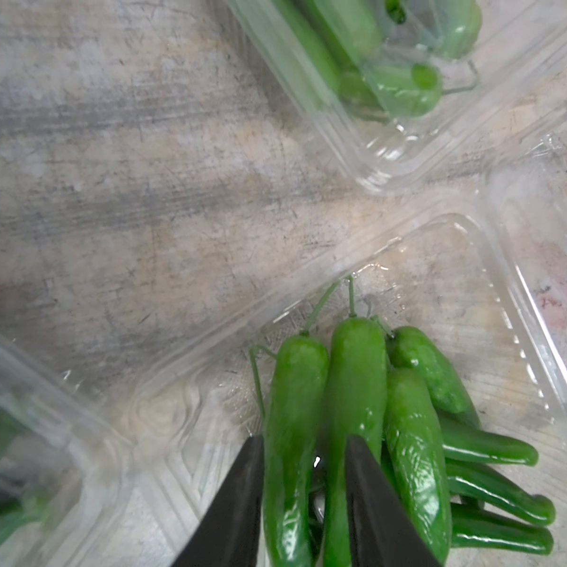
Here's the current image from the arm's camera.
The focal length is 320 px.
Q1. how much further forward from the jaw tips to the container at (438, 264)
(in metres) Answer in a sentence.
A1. The approach-axis offset between the TCP and the container at (438, 264) is 0.089 m.

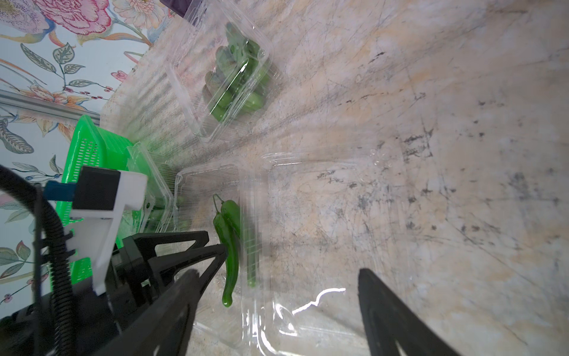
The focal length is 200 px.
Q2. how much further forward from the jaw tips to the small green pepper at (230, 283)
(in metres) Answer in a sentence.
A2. The approach-axis offset between the TCP and the small green pepper at (230, 283) is 0.087 m.

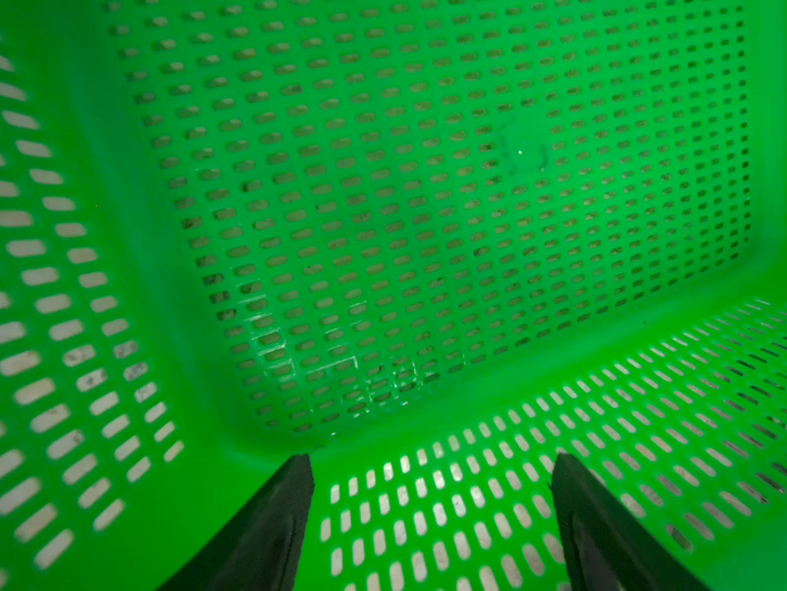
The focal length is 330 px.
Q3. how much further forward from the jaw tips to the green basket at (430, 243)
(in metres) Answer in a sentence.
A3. The approach-axis offset between the TCP and the green basket at (430, 243) is 0.108 m.

